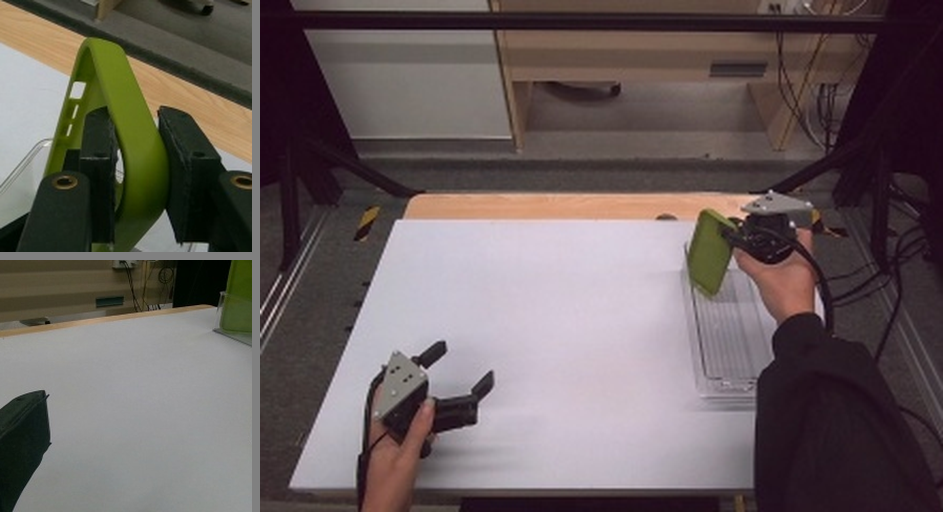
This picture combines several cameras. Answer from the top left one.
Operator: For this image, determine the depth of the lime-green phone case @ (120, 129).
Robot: around 3.6 in
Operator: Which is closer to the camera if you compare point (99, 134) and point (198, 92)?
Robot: point (99, 134)
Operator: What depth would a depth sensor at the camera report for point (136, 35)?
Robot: around 60.2 in
